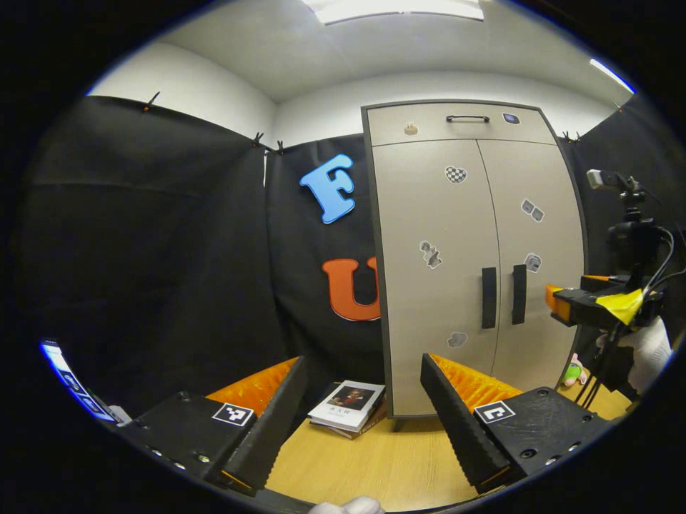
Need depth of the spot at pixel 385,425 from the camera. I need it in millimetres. 554 millimeters
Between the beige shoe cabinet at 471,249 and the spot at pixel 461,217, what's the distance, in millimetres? 77 millimeters
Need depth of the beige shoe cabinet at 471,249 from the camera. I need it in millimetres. 406 millimeters
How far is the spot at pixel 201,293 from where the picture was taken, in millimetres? 665 millimeters
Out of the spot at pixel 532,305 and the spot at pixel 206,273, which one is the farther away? the spot at pixel 206,273
